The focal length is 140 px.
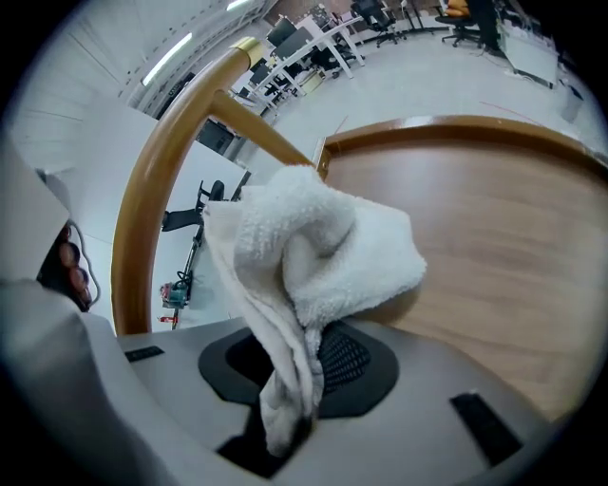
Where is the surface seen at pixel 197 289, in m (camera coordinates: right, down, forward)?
(-1.835, 0.835, 2.054)

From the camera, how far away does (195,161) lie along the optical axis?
1581 millimetres

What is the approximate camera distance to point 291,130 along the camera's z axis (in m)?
1.797

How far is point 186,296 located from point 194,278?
0.360 m

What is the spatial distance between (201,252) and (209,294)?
0.742 metres

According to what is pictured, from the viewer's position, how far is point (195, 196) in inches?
67.83

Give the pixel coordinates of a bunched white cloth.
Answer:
[313, 255]

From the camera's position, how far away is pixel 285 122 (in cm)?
204.9

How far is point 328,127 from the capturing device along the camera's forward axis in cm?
127.4

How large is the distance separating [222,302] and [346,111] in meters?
2.737

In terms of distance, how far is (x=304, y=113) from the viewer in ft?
5.718

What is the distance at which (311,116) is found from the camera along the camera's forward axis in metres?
1.591

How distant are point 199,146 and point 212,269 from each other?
1.801m

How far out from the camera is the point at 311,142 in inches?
54.20

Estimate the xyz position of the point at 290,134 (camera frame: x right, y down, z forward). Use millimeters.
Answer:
(-200, -1524, 1774)
